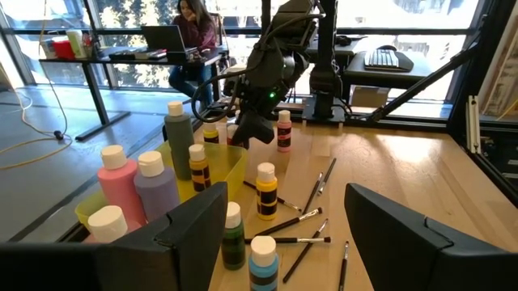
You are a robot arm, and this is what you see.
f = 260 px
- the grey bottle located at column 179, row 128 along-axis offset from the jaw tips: 0.381m
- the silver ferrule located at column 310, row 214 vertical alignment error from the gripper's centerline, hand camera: down by 0.209m
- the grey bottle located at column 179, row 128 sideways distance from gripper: left by 0.167m
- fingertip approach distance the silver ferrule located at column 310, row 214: 0.292m
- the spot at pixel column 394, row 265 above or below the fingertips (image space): below
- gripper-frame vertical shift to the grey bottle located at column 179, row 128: down by 0.078m
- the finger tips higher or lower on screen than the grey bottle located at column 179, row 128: lower
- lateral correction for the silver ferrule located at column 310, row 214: right
